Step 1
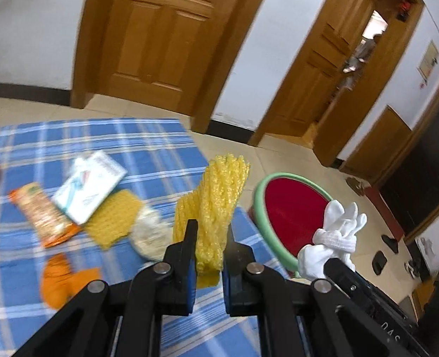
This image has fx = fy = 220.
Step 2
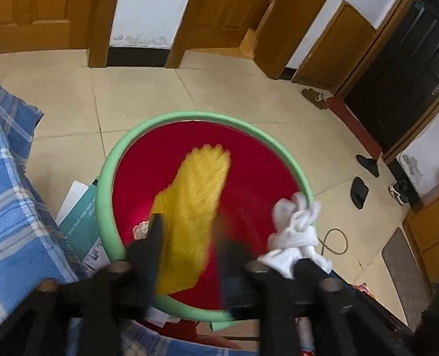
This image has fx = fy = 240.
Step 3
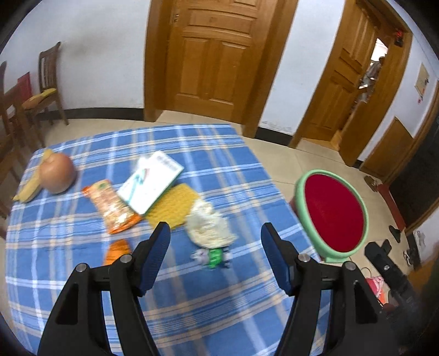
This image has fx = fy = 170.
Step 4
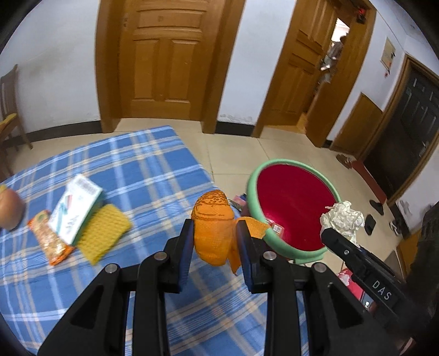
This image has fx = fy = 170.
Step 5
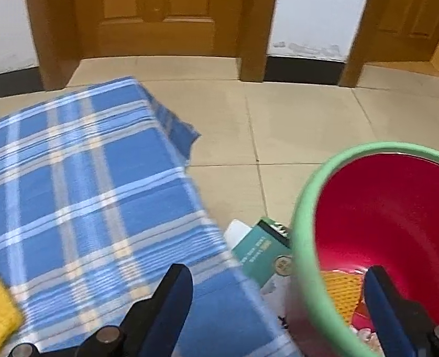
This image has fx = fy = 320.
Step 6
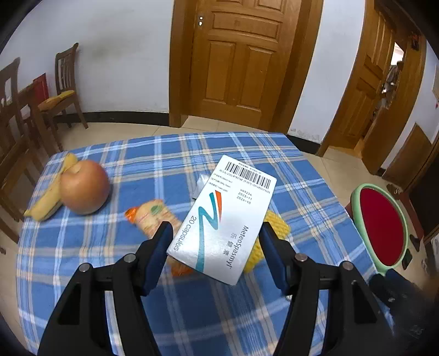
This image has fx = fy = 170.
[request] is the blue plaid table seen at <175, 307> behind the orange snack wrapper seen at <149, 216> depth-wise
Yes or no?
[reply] No
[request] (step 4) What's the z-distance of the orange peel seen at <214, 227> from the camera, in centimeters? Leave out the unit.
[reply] 10.9
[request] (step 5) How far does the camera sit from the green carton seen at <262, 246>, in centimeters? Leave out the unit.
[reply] 50.0
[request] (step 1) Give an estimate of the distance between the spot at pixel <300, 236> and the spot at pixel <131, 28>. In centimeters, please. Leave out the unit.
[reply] 147.6
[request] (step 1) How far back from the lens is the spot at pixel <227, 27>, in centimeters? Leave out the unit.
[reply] 111.8
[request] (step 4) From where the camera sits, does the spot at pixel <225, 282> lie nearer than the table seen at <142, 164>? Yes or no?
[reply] Yes
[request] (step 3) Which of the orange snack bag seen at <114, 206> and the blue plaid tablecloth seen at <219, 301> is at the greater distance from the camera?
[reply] orange snack bag
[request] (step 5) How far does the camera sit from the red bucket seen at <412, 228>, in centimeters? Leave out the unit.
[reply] 35.7
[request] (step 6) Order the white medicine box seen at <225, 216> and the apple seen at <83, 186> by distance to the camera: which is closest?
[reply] white medicine box
